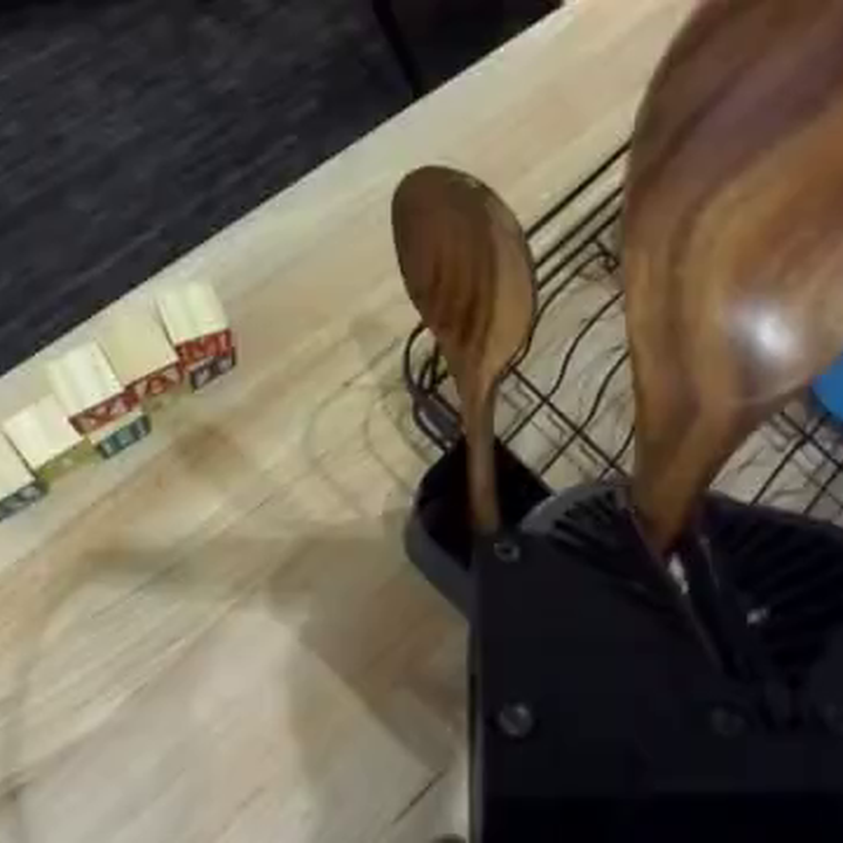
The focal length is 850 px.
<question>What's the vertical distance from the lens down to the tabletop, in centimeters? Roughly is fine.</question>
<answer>The camera is at 47 cm.</answer>
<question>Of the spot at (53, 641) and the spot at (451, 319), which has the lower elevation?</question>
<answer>The spot at (53, 641) is lower.</answer>
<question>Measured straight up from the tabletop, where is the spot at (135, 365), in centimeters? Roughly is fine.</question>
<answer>Its height is 6 cm.</answer>
